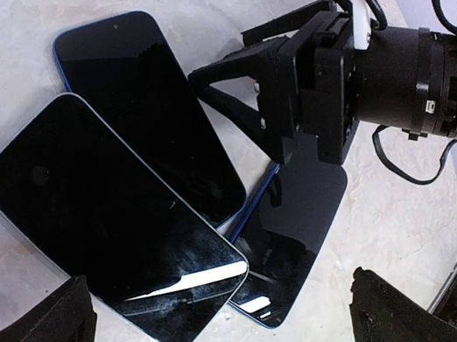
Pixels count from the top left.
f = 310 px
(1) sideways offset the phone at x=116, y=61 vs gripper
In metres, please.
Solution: 0.06 to the left
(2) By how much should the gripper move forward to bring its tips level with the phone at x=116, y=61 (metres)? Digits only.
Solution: 0.11
